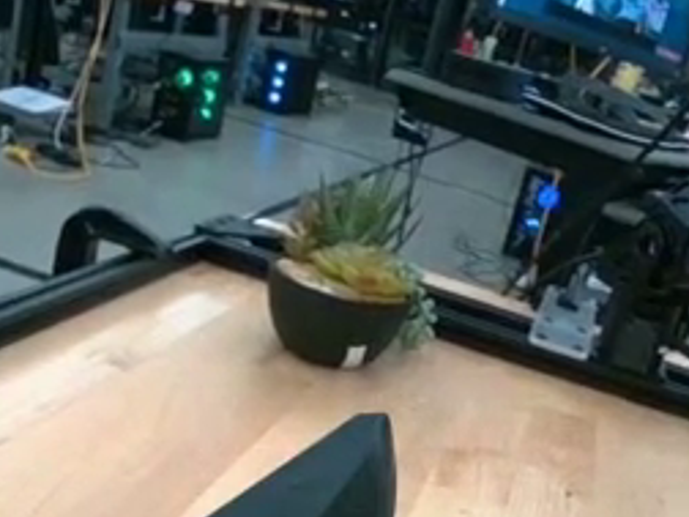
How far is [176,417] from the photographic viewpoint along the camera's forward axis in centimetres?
50.9

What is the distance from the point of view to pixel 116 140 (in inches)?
177.57

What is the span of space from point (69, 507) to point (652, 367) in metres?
0.463

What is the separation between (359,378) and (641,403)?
0.236m

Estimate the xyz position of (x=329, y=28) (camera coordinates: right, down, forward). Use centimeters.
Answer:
(-6.6, -134.1, 530.5)

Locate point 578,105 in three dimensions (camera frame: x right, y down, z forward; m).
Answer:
(0.373, -0.244, 1.375)

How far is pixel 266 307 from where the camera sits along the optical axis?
27.35 inches

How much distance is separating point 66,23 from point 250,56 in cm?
116.1

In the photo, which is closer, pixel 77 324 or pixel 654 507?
pixel 654 507

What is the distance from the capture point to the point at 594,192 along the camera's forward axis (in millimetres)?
1196

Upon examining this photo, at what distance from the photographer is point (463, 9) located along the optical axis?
1.302 m

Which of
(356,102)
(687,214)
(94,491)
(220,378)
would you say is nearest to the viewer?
(94,491)

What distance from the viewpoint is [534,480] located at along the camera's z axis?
522mm

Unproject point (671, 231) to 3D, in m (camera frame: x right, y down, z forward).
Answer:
(0.250, -0.021, 0.648)

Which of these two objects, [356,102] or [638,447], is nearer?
[638,447]

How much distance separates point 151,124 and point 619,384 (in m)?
4.255

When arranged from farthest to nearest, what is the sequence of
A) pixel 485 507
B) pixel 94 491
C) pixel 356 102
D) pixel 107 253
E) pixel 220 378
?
pixel 356 102 > pixel 107 253 > pixel 220 378 > pixel 485 507 > pixel 94 491

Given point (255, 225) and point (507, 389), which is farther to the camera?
point (255, 225)

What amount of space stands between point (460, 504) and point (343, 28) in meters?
5.068

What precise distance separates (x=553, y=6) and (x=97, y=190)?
8.874 feet

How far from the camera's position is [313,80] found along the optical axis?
17.164 ft

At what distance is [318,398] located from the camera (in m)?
0.569

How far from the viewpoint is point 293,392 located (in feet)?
1.870
